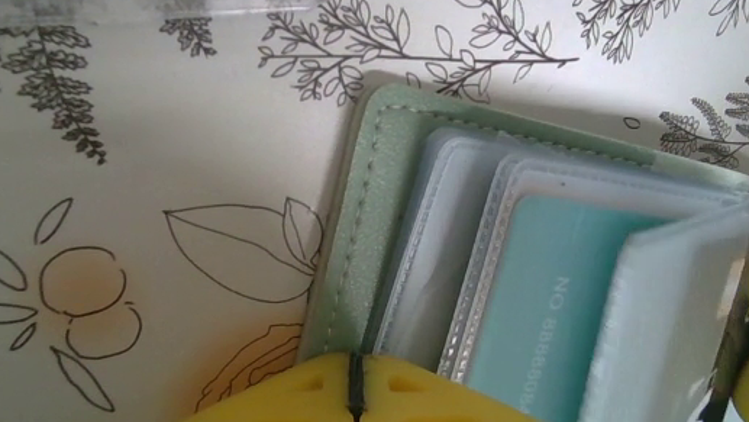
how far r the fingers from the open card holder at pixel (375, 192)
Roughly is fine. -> 3 cm
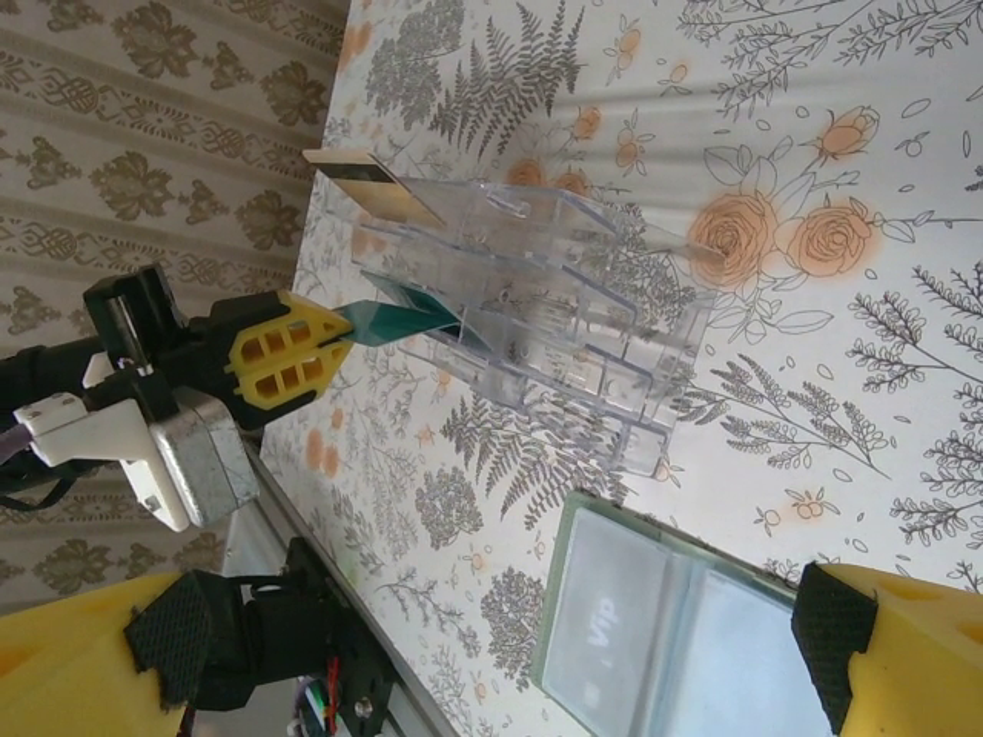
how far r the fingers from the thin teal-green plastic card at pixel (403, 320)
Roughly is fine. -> 22 cm
